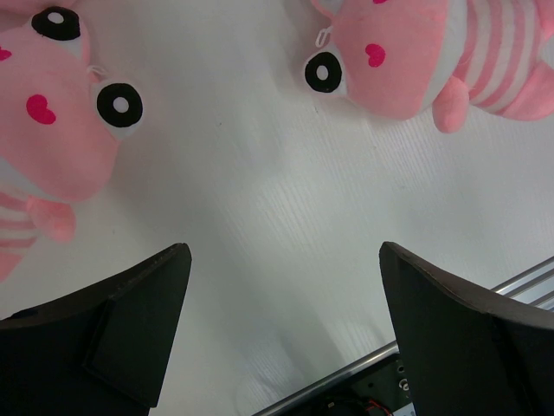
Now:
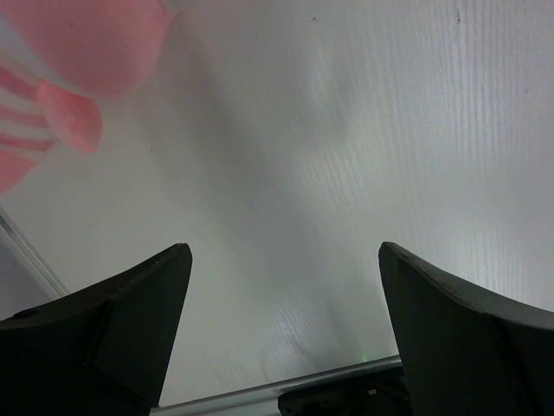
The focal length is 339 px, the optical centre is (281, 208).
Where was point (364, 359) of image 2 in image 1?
[320, 376]
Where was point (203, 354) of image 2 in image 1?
[179, 403]
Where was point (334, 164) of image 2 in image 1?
[256, 219]
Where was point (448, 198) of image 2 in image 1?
[346, 229]
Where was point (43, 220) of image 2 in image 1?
[24, 306]
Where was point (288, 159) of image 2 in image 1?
[221, 222]
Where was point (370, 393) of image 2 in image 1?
[329, 406]
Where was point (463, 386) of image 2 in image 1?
on the gripper
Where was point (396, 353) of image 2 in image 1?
[345, 364]
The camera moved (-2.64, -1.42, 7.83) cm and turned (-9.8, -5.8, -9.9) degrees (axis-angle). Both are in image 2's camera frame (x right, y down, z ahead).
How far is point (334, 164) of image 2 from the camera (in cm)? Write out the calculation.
Match in image 1: (256, 219)
Lens distortion: small
Corrected for the turn = (256, 219) rotated by (9.8, 5.8, 9.9) degrees = (294, 159)
Shift in x = 294 - 334 = -40 px
Pixels from centre = 294 - 281 = 13 px
Depth = (focal length * move right - pixels from centre * move ahead) / shift = (339 * (-2.64) - 13 * 7.83) / (-40) = (-894.96 - 101.79) / (-40) = -996.75 / (-40) = 24.9 cm
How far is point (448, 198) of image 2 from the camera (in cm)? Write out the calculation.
Match in image 1: (346, 229)
Lens distortion: small
Corrected for the turn = (346, 229) rotated by (9.8, 5.8, 9.9) degrees = (383, 185)
Shift in x = 383 - 448 = -65 px
Pixels from centre = 383 - 281 = 102 px
Depth = (focal length * move right - pixels from centre * move ahead) / shift = (339 * (-2.64) - 102 * 7.83) / (-65) = (-894.96 - 798.66) / (-65) = -1693.62 / (-65) = 26.1 cm
